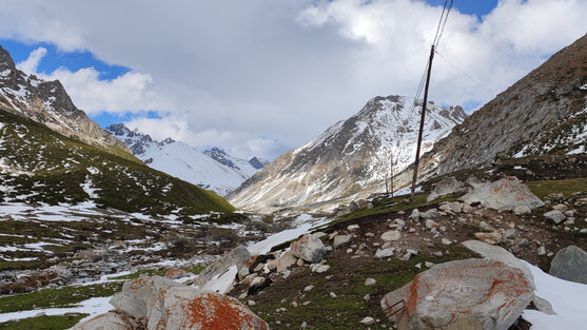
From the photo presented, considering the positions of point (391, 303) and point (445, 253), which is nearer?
point (391, 303)

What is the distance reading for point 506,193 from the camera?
81.8ft

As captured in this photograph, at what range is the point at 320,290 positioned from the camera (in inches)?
709

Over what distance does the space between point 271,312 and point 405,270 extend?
804cm

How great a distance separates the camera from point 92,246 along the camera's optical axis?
73.7 m

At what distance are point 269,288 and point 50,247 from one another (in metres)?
67.6

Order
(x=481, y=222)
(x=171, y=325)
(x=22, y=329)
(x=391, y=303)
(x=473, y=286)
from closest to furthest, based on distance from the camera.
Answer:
(x=171, y=325), (x=473, y=286), (x=391, y=303), (x=22, y=329), (x=481, y=222)

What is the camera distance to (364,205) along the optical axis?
2148 inches

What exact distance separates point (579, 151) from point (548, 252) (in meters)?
62.5

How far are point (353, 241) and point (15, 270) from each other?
52.2m

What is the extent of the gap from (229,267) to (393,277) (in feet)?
59.1

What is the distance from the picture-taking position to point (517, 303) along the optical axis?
1157cm

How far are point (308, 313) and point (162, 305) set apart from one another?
771cm

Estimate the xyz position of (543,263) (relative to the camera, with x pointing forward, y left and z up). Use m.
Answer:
(18.65, -14.37, -5.69)

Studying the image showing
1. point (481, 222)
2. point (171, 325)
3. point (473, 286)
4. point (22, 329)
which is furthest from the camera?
point (481, 222)

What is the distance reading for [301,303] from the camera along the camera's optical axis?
1706 cm

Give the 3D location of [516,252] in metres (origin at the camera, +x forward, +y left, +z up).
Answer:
(19.74, -13.64, -5.39)

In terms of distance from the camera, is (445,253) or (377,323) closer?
(377,323)

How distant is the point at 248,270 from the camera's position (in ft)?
82.1

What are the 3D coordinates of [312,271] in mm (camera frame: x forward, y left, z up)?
(20761, -1230, -7127)

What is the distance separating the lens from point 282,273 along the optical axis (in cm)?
2209

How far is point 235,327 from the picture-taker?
9.97m

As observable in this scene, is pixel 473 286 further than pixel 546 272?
No
